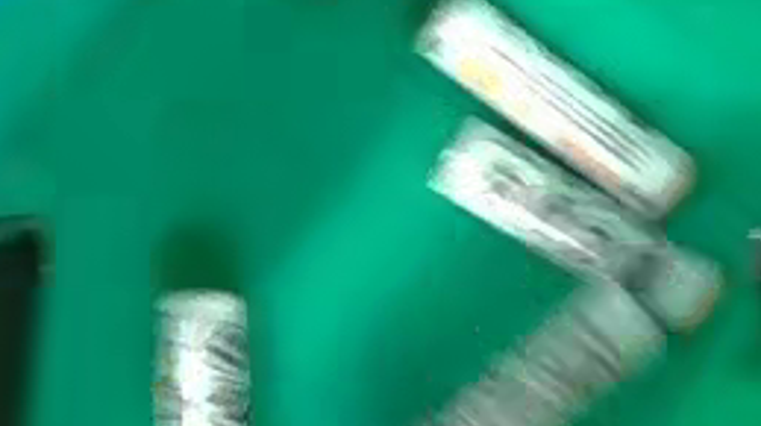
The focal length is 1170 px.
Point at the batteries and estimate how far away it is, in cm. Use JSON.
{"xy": [547, 101], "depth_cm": 20.0}
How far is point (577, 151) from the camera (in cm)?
20.1
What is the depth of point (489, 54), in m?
0.199
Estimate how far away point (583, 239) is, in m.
0.203
